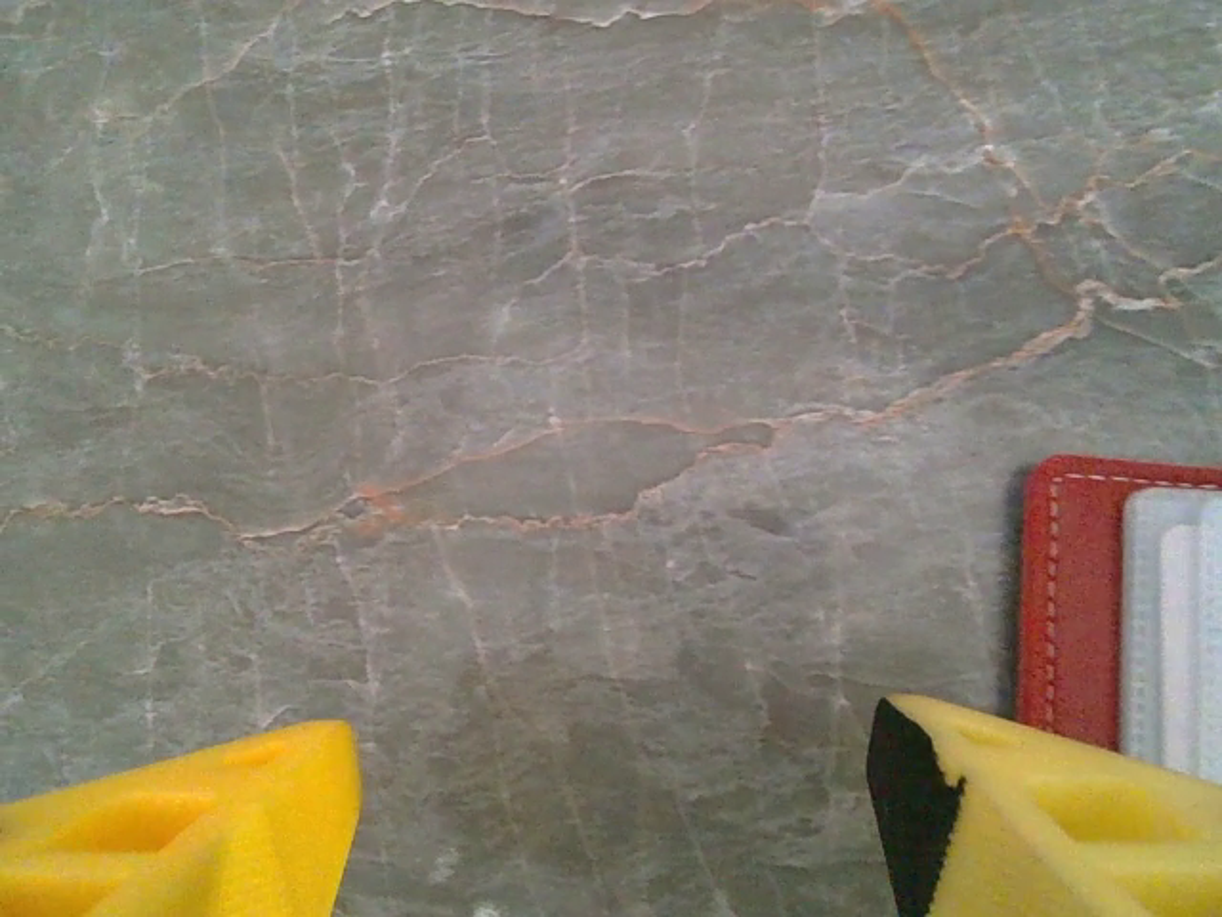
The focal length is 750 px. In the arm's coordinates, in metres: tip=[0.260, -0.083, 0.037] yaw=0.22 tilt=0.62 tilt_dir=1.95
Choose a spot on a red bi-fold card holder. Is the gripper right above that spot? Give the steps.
Red bi-fold card holder: at (1075, 497)
Spot straight below the gripper: (634, 701)
Gap right in the picture ≈ 0.068 m
Gap up in the picture ≈ 0.031 m
Picture right, in the arm's axes = (cos(yaw), sin(yaw)) = (cos(0.22), sin(0.22)) = (0.976, 0.218)
Picture up, in the arm's axes = (-sin(yaw), cos(yaw)) = (-0.218, 0.976)
Move = gap right * picture right + gap up * picture up = 0.068 * (0.976, 0.218) + 0.031 * (-0.218, 0.976) = (0.060, 0.045) m
New position = tip + move = (0.260, -0.083) + (0.060, 0.045) = (0.320, -0.038) m
Distance to move = sqrt(0.060^2 + 0.045^2) = 0.075 m
Lined up (within 0.02 m)? 0.075 >= 0.02, so no
